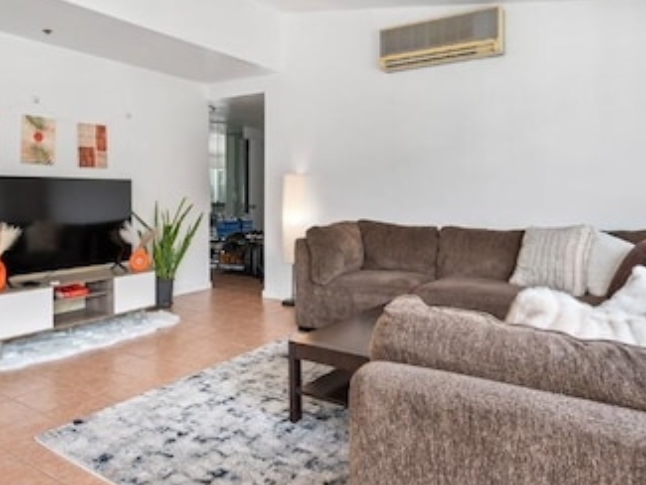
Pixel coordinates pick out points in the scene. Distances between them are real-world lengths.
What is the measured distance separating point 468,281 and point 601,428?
10.3ft

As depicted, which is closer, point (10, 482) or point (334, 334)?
point (10, 482)

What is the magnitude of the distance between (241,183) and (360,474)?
8577 millimetres

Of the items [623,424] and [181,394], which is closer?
[623,424]

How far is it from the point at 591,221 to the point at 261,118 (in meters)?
5.06

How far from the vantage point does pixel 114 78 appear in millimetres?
4574

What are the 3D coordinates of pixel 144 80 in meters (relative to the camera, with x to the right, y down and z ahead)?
(-1.89, -1.70, 4.93)

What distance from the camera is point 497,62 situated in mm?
4455

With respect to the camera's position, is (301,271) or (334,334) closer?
(334,334)

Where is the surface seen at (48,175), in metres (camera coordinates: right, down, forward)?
(-2.38, -0.57, 3.98)

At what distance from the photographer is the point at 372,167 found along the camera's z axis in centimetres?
501

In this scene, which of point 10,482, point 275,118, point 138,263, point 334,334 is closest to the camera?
point 10,482

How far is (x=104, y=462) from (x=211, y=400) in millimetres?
741

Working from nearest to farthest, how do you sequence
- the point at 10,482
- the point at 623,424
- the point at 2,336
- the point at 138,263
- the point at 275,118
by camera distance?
the point at 623,424 → the point at 10,482 → the point at 2,336 → the point at 138,263 → the point at 275,118

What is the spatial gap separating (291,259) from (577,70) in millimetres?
2948

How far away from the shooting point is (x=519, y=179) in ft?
14.7

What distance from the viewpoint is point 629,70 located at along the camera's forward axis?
4.14 m

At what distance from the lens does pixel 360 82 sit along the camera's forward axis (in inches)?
196

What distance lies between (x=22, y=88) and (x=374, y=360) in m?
3.96

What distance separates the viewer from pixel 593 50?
421 centimetres

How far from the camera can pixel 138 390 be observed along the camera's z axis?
2825mm

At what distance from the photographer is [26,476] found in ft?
6.38

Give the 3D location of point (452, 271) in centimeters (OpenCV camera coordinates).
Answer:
(99, 22, 432)
